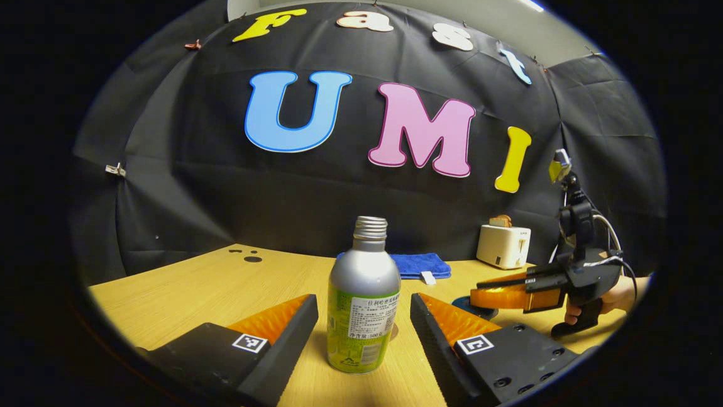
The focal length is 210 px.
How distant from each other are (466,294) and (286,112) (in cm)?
81.3

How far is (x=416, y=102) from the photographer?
0.614 metres

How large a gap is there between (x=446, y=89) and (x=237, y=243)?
1.027m

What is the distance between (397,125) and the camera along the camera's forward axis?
2.029 feet

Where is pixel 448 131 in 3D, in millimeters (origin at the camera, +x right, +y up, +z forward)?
(312, 296, 634)

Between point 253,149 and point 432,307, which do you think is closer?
point 432,307

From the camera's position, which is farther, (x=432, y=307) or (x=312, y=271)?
(x=312, y=271)

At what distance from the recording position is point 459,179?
0.660 meters

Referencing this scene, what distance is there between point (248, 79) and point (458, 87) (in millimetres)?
839

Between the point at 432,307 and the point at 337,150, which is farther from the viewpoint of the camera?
the point at 337,150

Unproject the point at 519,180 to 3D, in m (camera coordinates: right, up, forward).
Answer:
(0.699, 0.115, 0.686)

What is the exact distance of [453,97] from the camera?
2.038 ft

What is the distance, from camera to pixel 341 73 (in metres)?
0.580

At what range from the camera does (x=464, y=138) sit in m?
0.639

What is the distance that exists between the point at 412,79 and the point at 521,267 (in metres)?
0.923

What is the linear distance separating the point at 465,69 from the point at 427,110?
387 millimetres

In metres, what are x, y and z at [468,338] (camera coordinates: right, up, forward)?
(0.054, -0.079, 0.069)

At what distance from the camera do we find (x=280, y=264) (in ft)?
1.756

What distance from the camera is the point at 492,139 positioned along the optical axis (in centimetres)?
66.7

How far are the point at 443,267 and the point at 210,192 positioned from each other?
0.862 metres

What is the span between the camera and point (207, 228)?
58.9cm
